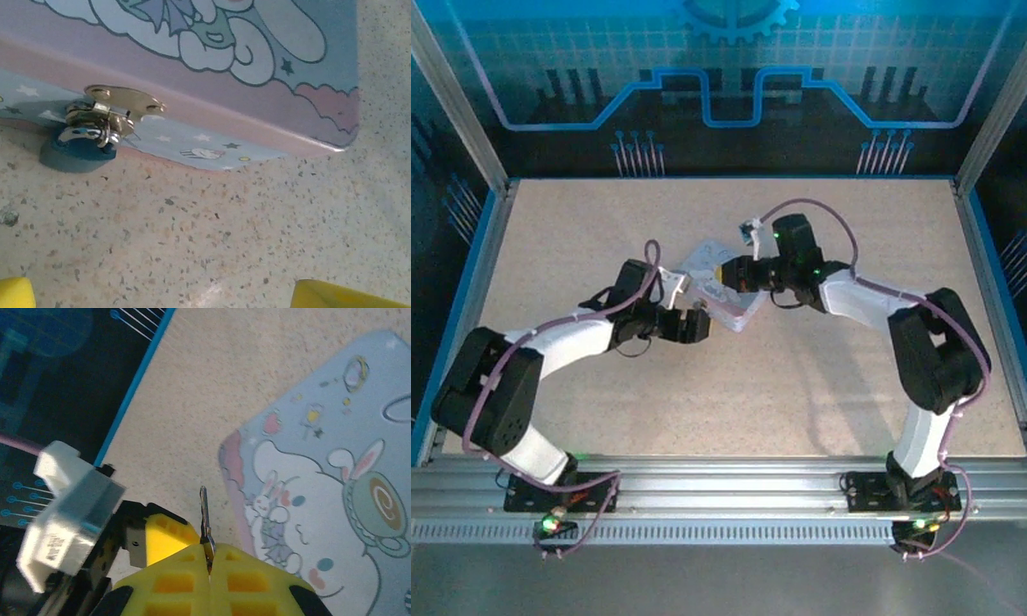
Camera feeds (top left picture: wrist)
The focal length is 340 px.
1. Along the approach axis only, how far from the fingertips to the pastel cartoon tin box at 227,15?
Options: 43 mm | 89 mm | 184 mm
43 mm
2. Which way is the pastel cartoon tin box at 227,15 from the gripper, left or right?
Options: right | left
right
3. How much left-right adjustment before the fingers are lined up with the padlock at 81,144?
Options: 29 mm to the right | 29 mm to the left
29 mm to the left
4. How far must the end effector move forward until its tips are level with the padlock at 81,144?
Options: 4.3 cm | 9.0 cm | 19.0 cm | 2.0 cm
4.3 cm
